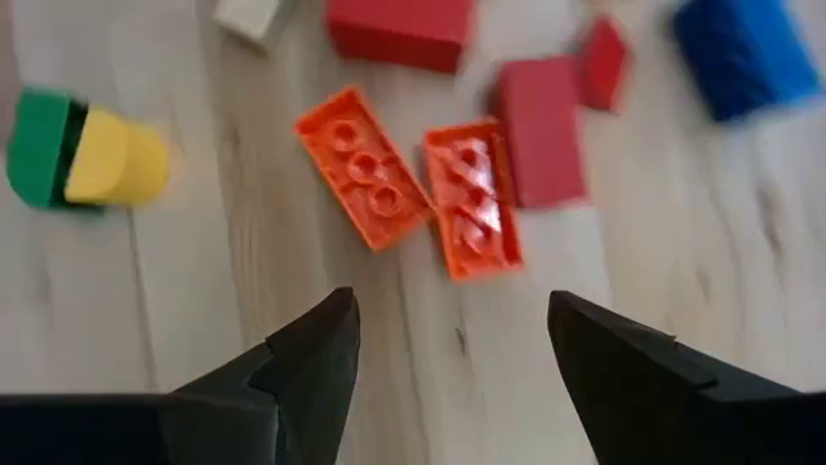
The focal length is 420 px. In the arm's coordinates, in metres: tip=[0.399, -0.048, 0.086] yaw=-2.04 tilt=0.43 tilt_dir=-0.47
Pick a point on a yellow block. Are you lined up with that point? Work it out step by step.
Yellow block: at (119, 173)
Spot straight below the gripper: (443, 288)
Error right in the image ≈ -0.134 m
Error up in the image ≈ 0.048 m
Image right, in the arm's axes = (cos(yaw), sin(yaw)) = (cos(-2.04), sin(-2.04)) = (-0.452, -0.892)
Image up, in the arm's axes = (-sin(yaw), cos(yaw)) = (0.892, -0.452)
Move = error right × image right + error up × image up = -0.134 × (-0.452, -0.892) + 0.048 × (0.892, -0.452) = (0.103, 0.098) m
Target = tip + move = (0.399, -0.048) + (0.103, 0.098) = (0.502, 0.050) m
Length of the move = √(0.103² + 0.098²) = 0.142 m
Lined up (within 0.02 m)? 0.142 ≥ 0.02, so no
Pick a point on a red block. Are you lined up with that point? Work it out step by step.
Red block: at (411, 32)
Spot straight below the gripper: (443, 288)
Error right in the image ≈ -0.014 m
Error up in the image ≈ 0.105 m
Image right, in the arm's axes = (cos(yaw), sin(yaw)) = (cos(-2.04), sin(-2.04)) = (-0.452, -0.892)
Image up, in the arm's axes = (-sin(yaw), cos(yaw)) = (0.892, -0.452)
Move = error right × image right + error up × image up = -0.014 × (-0.452, -0.892) + 0.105 × (0.892, -0.452) = (0.100, -0.035) m
Target = tip + move = (0.399, -0.048) + (0.100, -0.035) = (0.499, -0.083) m
Length of the move = √(0.100² + (-0.035)²) = 0.106 m
Lined up (within 0.02 m)? 0.106 ≥ 0.02, so no
